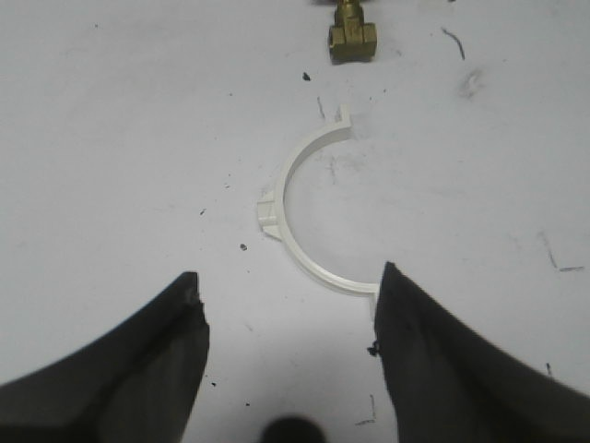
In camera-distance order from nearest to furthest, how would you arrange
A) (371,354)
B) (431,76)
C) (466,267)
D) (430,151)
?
(371,354) < (466,267) < (430,151) < (431,76)

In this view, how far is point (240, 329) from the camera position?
0.940ft

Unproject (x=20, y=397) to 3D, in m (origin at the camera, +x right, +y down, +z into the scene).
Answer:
(-0.039, 0.028, 0.064)

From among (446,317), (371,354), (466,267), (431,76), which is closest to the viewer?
(446,317)

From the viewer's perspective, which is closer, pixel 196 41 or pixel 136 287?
pixel 136 287

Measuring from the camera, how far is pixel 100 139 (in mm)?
330

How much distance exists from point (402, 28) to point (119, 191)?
0.841 feet

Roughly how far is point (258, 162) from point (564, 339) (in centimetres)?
23.2

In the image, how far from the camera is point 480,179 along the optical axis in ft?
1.072

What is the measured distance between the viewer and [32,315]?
28.6 centimetres

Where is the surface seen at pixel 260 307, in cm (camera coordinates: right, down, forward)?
(-2.3, 6.9, 29.2)

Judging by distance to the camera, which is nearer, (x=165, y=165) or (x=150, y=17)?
(x=165, y=165)

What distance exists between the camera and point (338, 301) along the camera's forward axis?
0.966ft

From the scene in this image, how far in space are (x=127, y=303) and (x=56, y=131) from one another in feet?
0.457

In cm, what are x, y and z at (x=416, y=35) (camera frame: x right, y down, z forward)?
(9.8, -13.5, 37.1)

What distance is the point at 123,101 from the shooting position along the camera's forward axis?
34.2 cm

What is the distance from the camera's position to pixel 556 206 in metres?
0.321

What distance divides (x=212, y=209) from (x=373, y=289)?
0.122 meters

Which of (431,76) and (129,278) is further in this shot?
(431,76)

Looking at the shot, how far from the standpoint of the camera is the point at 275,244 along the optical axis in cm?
30.7

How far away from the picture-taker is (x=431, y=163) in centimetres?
33.0

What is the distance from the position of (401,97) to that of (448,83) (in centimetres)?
4.0

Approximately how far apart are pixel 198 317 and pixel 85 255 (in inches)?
8.70
